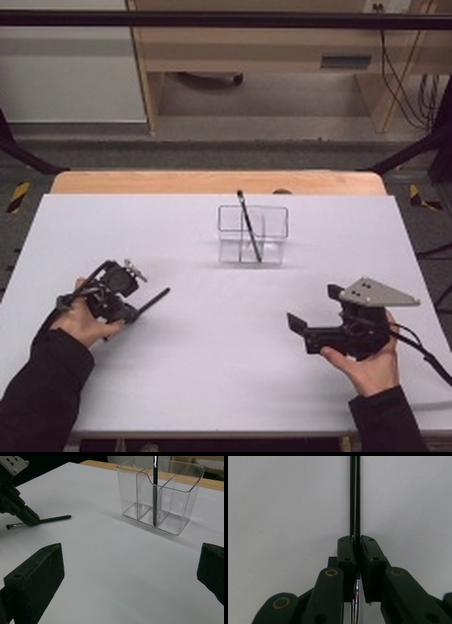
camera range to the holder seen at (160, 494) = 233 mm.
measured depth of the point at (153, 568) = 226 mm.
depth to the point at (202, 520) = 285 mm.
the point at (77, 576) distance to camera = 235 mm.
